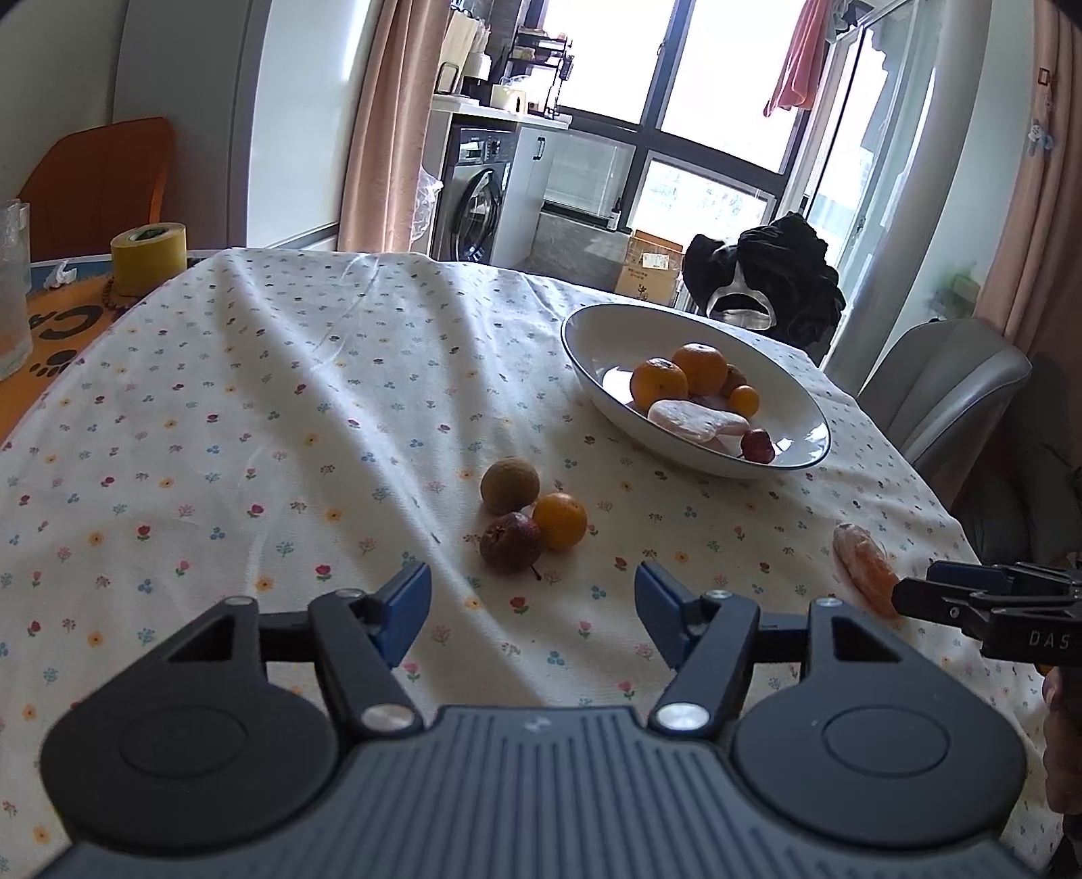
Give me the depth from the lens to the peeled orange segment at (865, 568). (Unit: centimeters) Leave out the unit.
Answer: 24.7
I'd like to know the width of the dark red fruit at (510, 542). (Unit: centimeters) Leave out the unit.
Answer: 2.7
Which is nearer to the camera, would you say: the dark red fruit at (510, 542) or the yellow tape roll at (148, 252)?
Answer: dark red fruit
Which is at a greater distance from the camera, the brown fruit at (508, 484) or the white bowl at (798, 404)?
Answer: white bowl
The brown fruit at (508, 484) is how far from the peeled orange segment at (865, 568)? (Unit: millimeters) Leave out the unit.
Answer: 218
